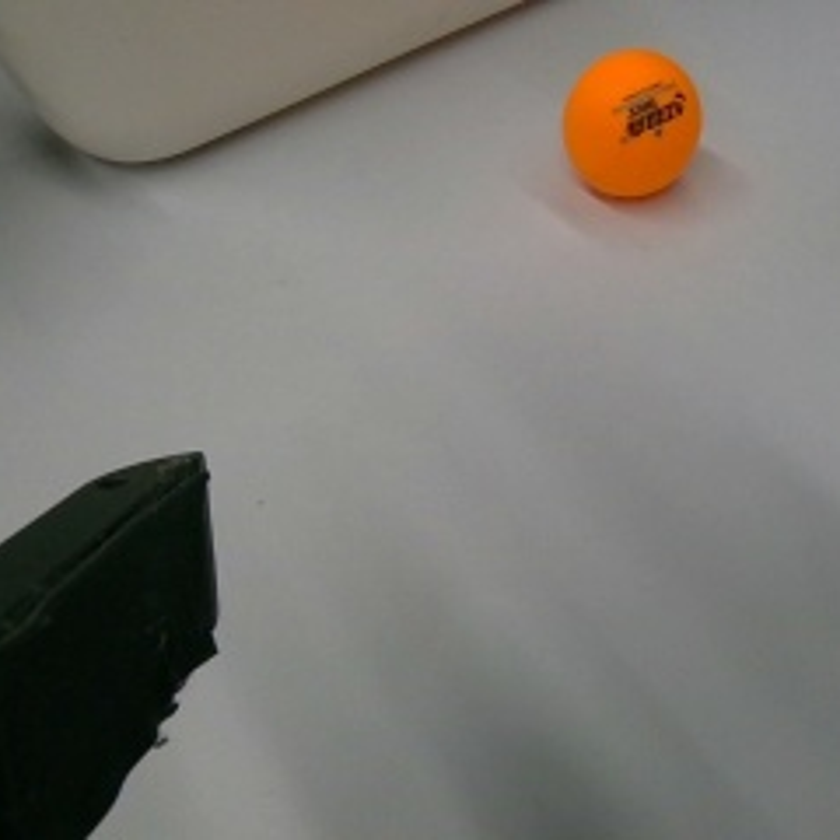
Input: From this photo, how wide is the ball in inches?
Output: 1.5in
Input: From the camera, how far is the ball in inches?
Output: 8.0in
